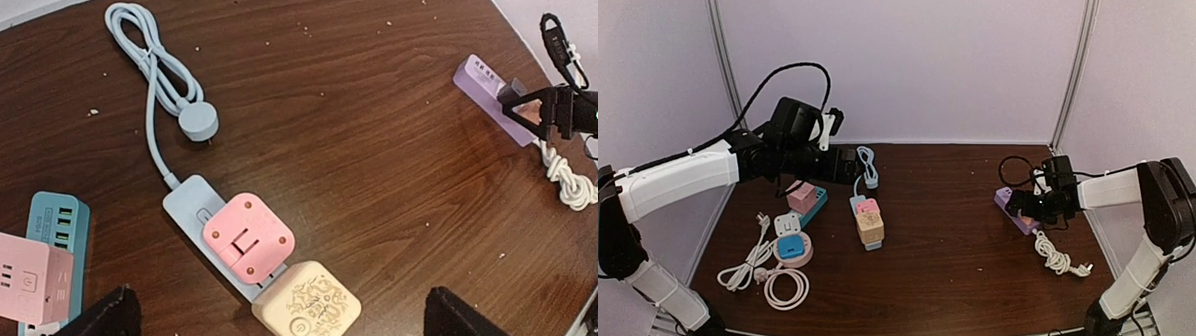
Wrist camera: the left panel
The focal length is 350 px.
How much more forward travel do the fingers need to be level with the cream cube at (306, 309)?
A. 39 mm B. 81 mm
B
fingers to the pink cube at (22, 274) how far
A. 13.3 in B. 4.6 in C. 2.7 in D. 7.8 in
D
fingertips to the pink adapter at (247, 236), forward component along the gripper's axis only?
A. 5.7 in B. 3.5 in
A
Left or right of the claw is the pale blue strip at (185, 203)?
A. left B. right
A
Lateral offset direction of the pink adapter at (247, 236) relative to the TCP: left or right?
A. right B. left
B
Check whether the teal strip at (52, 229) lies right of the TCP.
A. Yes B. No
B
